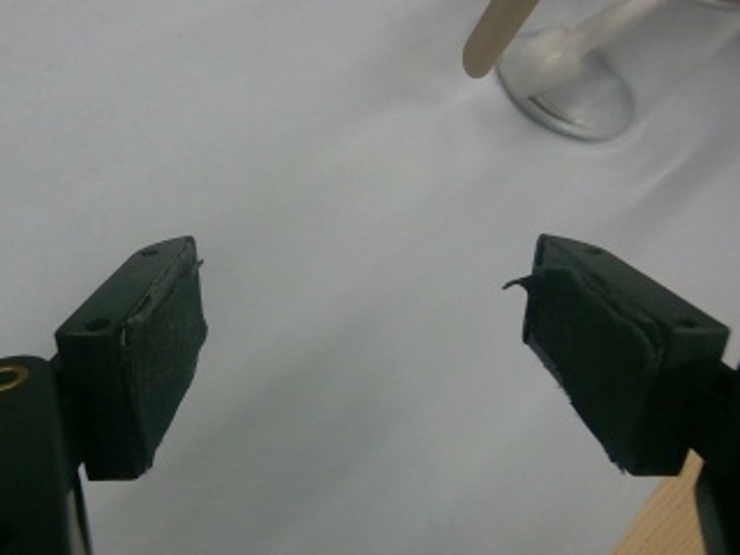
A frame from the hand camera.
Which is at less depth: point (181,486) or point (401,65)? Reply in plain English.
Measured from the camera, the closer of point (181,486) and point (401,65) is point (181,486).
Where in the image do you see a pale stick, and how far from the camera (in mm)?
(496,35), 203mm
